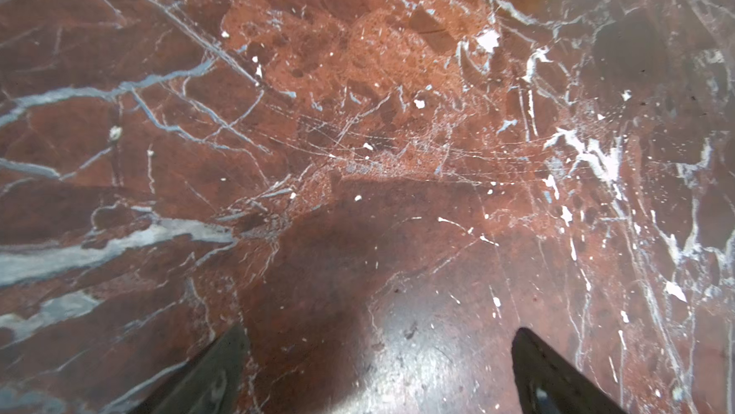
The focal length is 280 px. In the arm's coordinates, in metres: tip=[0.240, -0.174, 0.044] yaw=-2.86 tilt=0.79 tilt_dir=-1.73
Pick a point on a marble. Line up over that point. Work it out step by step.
Marble: pixel (387, 148)
Going straight down, the gripper lands at: (345, 322)
Error right in the image ~ 0.021 m
Error up in the image ~ 0.079 m
Image right, in the arm's axes = (cos(yaw), sin(yaw)) = (cos(-2.86), sin(-2.86)) = (-0.961, -0.278)
Image up, in the arm's axes = (-sin(yaw), cos(yaw)) = (0.278, -0.961)
Move = error right * image right + error up * image up = 0.021 * (-0.961, -0.278) + 0.079 * (0.278, -0.961) = (0.002, -0.082) m
New position = tip + move = (0.240, -0.174) + (0.002, -0.082) = (0.242, -0.256) m
Distance to move = sqrt(0.002**2 + (-0.082)**2) = 0.082 m
Lined up before moving (within 0.02 m)? 0.082 >= 0.02, so no
